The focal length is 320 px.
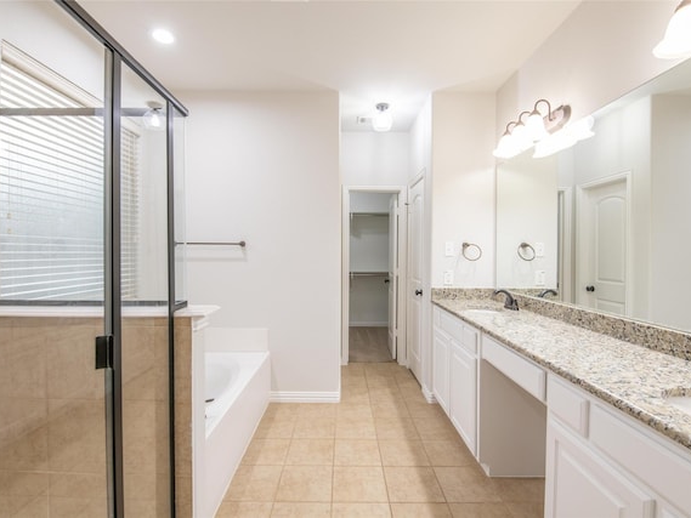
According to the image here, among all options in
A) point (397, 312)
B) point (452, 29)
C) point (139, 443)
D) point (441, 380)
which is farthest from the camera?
point (397, 312)

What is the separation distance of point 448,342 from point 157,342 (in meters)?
1.85

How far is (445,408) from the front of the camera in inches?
93.6

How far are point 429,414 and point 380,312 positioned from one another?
313 centimetres

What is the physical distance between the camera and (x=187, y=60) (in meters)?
2.29

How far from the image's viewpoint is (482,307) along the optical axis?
2419mm

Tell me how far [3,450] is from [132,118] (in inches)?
50.0

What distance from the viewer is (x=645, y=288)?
1.45 meters

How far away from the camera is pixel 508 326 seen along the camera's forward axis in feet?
5.80

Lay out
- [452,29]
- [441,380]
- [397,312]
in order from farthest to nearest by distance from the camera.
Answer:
[397,312] → [441,380] → [452,29]

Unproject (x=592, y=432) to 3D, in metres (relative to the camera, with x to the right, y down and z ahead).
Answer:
(0.76, 0.54, 1.00)

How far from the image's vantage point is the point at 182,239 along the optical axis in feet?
5.30

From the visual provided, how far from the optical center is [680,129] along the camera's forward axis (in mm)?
1307

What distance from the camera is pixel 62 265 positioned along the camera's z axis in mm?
1101

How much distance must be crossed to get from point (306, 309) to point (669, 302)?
222 cm

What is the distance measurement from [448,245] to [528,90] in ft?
4.13

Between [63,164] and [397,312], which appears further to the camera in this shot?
[397,312]

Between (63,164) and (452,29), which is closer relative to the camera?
(63,164)

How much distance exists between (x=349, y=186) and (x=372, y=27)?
181cm

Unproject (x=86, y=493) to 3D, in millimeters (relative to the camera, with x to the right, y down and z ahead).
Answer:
(-921, 834, 1115)

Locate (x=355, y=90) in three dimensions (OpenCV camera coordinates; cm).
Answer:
(8, -142, 269)

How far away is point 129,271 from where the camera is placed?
4.03 feet

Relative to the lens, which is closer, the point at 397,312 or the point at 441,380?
the point at 441,380
